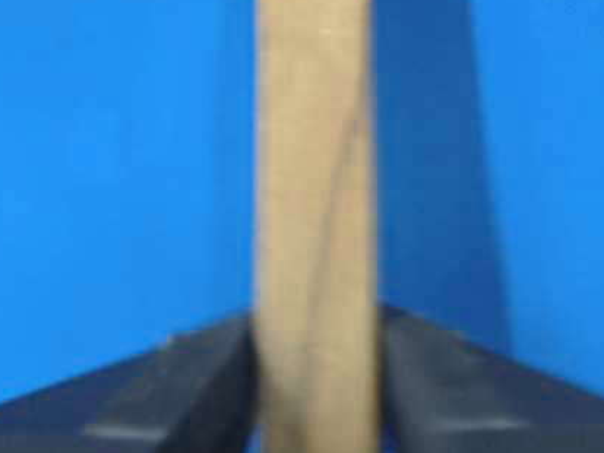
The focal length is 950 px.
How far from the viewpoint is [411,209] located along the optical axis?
184 mm

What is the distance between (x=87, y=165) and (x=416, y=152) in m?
0.065

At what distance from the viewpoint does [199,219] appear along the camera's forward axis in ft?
0.611

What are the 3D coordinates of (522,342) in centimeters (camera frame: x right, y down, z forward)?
(4.1, 2.1, 17.4)

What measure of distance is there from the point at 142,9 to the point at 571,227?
0.322 ft

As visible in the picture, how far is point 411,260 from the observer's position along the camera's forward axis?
181 millimetres

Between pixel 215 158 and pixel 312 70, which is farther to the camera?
pixel 215 158

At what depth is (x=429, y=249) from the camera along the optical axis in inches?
7.13

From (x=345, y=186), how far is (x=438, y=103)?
0.059m

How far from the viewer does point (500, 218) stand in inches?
7.16

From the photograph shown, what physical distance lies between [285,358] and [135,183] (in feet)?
0.224

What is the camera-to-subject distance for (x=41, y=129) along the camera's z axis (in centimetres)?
19.3

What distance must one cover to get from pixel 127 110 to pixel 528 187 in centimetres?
8.1

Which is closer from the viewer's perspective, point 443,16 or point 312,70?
point 312,70

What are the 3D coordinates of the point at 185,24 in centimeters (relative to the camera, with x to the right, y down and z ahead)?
(-2.4, -4.2, 20.0)

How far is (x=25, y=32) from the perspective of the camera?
0.201 meters

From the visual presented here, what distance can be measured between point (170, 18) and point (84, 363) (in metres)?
0.074

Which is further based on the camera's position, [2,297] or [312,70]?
[2,297]

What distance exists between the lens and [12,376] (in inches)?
6.99

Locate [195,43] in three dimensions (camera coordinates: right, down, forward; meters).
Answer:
(-0.022, -0.038, 0.198)

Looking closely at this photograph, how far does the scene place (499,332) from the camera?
17.5 cm
